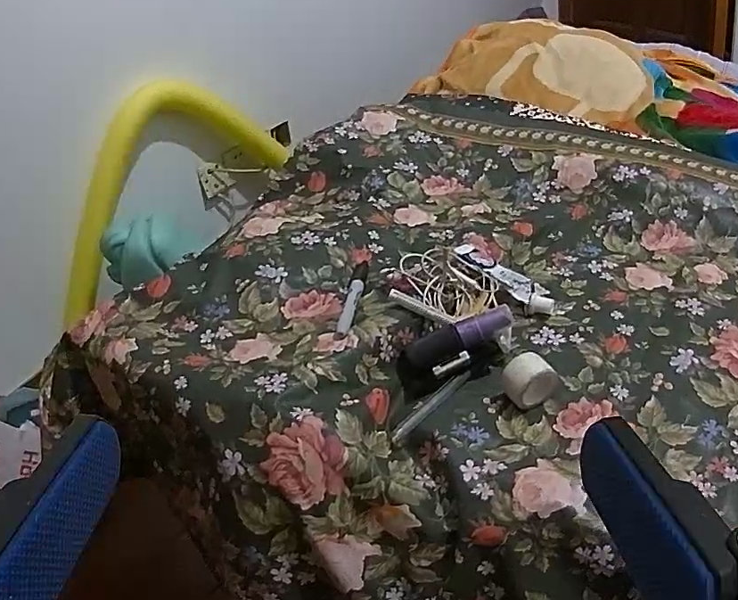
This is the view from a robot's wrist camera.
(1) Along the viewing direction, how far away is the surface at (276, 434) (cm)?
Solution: 36.3
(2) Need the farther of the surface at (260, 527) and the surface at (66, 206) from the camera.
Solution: surface at (66, 206)
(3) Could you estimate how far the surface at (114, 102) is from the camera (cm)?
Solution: 99.2
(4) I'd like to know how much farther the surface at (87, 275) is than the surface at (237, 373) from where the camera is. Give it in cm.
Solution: 61.0
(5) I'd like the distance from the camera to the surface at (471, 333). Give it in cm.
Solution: 41.6
